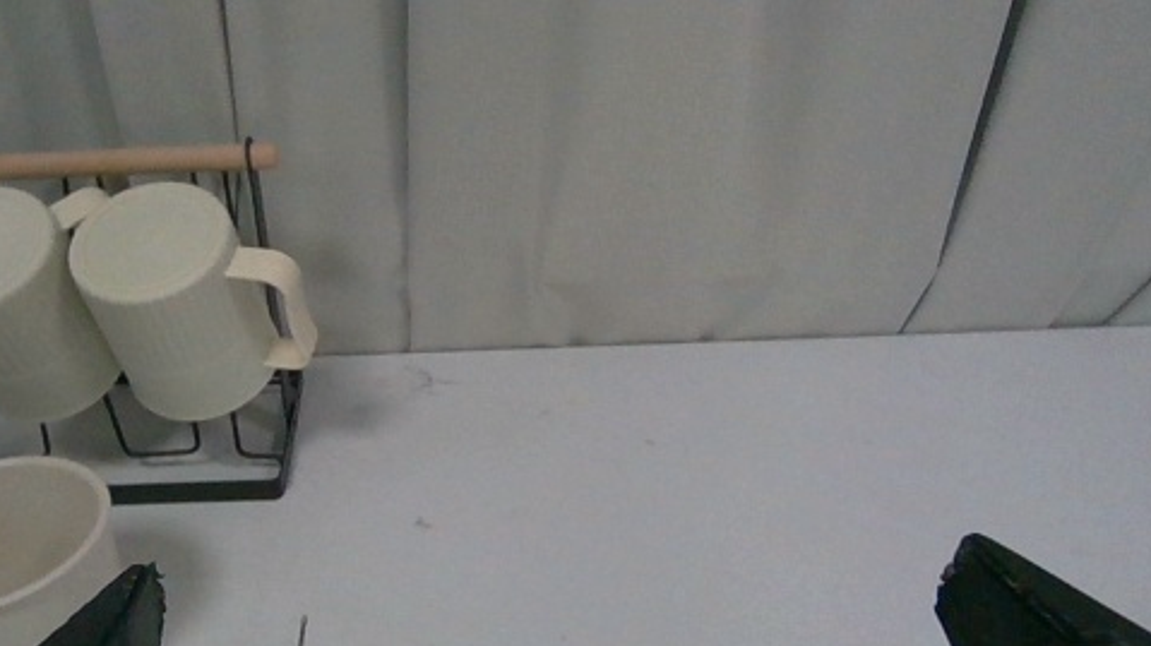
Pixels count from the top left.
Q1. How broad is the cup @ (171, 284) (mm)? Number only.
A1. 85

